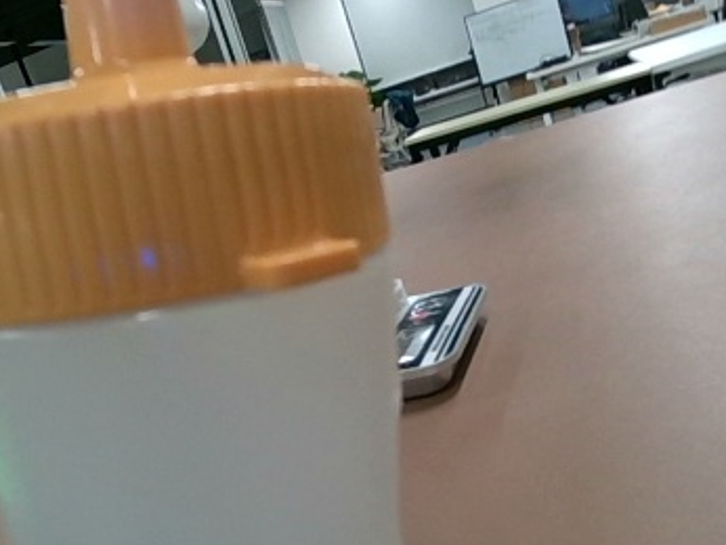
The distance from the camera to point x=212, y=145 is 8.0 centimeters.
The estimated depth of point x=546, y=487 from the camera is 30.6 centimeters.
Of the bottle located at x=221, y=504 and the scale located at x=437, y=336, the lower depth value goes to the bottle.
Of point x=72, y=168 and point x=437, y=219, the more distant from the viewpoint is point x=437, y=219.
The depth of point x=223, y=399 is 8.2 centimeters.
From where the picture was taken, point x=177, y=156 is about 7.9 centimeters away.
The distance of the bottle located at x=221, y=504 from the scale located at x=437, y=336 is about 37.7 centimeters.
